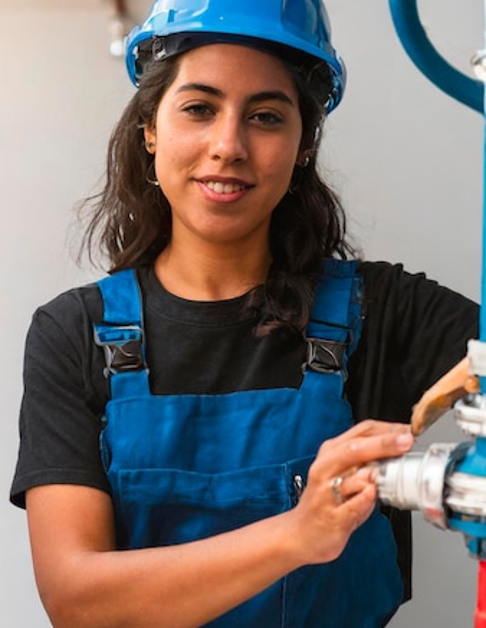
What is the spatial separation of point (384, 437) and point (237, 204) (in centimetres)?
48

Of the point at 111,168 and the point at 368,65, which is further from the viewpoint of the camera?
the point at 368,65

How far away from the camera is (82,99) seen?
6.31ft

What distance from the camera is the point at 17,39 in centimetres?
192

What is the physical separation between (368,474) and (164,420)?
441 mm

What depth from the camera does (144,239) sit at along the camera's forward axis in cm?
136

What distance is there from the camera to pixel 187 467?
47.1 inches

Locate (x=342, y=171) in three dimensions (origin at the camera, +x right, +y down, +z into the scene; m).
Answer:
(0.19, -0.27, 1.90)

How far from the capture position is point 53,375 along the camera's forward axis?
121cm

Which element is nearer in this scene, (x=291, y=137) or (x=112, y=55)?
(x=291, y=137)

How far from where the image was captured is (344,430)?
3.94ft

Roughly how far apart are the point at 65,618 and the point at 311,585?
1.00 ft

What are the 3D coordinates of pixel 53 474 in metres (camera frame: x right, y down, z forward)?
(-0.21, 0.18, 1.15)

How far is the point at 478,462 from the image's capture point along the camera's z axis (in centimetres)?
73

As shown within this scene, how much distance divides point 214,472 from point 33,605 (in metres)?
0.95

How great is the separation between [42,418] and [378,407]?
412 millimetres

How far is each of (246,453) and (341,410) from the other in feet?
0.41

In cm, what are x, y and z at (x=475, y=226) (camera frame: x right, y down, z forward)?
(44, -17, 191)

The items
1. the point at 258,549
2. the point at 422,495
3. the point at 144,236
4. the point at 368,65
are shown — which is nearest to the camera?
the point at 422,495

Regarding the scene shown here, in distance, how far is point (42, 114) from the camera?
6.34 ft

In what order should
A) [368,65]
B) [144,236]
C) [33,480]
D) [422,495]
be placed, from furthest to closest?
[368,65] → [144,236] → [33,480] → [422,495]

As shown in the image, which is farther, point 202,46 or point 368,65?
point 368,65

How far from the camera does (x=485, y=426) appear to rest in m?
0.72
